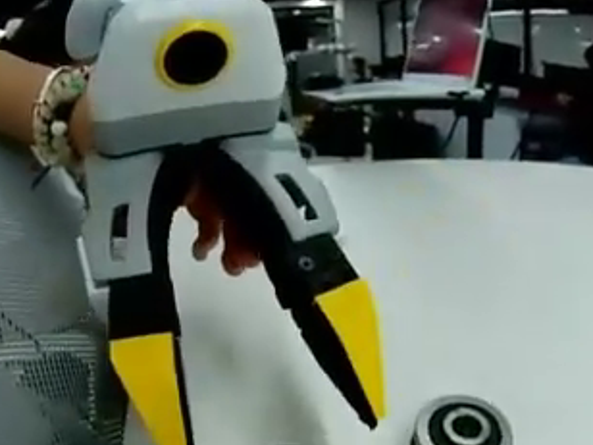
The depth of the spot at pixel (239, 286) is 291 millimeters.
The spot at pixel (154, 257) and the spot at pixel (143, 176) are 33 millimeters apart.
In camera coordinates, the spot at pixel (439, 203) has a depth of 438 millimeters.
Taking depth into account, the spot at pixel (439, 203) and the spot at pixel (287, 201) are 325 millimeters apart.
The distance from the camera to the spot at pixel (243, 29) comes out to 128 millimeters.
The z-distance from the camera to the spot at pixel (287, 201) is 157 millimeters.
